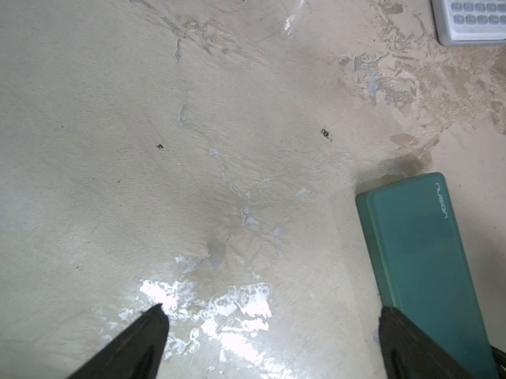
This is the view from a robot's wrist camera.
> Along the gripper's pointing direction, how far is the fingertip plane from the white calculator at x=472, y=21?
~192 mm
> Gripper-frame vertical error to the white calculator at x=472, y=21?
up: 128 mm
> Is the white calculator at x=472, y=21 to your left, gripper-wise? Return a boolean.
false
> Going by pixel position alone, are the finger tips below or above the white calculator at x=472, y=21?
below
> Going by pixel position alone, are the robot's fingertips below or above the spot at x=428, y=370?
above
